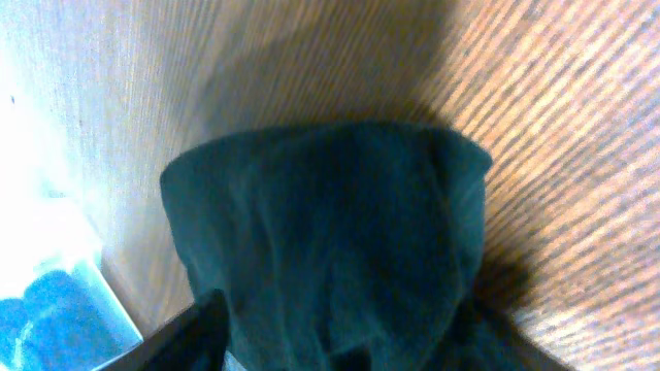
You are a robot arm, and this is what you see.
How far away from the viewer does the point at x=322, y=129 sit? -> About 4.1 in.
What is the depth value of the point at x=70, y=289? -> 10.6 in.
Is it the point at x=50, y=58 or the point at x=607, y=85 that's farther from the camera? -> The point at x=50, y=58 is the more distant one.
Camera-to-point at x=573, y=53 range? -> It's about 2.6 in away.
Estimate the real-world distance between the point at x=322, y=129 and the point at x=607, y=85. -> Approximately 2.7 in.
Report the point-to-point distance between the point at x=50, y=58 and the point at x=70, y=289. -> roughly 7.0 in
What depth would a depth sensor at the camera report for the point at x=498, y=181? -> Estimated at 3.2 in.
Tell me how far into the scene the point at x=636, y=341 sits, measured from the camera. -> Approximately 2.9 in.
